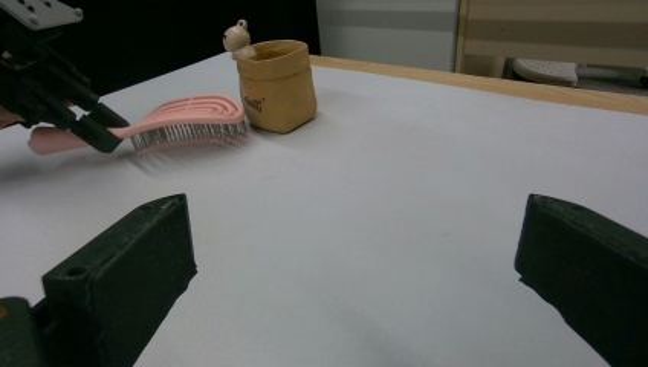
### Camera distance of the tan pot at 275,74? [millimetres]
310 mm

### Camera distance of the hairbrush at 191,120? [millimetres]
316 mm

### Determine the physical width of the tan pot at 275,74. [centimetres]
7.5 cm

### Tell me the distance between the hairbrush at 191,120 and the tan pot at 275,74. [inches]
3.6 in

